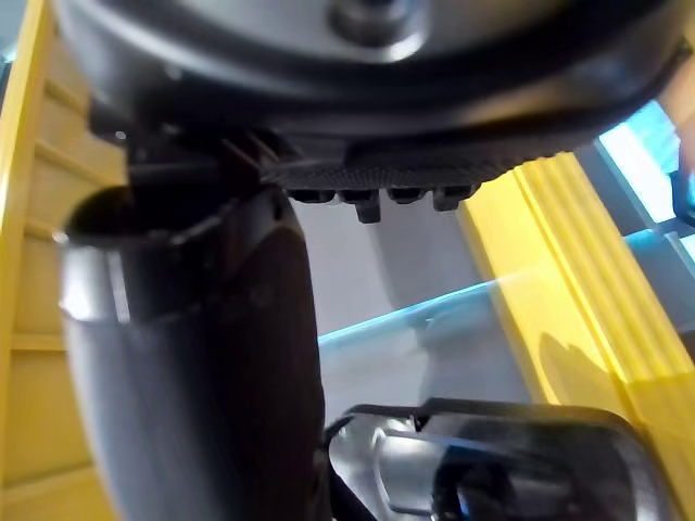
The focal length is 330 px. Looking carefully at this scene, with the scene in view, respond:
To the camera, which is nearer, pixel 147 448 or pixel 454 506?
pixel 147 448

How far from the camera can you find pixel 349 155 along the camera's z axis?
0.060 metres

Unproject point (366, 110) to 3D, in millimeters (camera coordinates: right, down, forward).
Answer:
(2, -25, 52)

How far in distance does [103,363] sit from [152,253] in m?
0.018

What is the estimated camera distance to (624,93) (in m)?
0.051

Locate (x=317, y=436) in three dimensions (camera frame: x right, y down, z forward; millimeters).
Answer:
(-9, 38, 74)

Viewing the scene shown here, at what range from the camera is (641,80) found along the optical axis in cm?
5.0

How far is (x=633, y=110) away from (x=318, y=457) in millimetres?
91

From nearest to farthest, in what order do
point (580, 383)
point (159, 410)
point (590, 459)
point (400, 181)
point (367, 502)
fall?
1. point (159, 410)
2. point (400, 181)
3. point (590, 459)
4. point (367, 502)
5. point (580, 383)

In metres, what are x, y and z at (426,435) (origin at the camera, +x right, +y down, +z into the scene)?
(0.019, 0.047, 0.092)

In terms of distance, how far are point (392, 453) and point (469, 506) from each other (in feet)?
0.080

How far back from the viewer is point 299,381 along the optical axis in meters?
0.064

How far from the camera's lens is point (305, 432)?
0.223 feet

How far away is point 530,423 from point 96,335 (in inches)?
4.27

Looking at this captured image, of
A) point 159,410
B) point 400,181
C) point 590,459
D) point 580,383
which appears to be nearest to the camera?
point 159,410

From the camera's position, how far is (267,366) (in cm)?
5.4

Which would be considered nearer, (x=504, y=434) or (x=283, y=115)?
(x=283, y=115)

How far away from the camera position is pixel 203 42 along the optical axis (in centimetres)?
4.4

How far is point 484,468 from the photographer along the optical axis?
91 mm

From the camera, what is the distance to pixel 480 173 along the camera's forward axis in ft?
0.231

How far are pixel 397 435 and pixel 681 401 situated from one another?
0.465 feet

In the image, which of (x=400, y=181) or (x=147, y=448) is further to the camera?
(x=400, y=181)
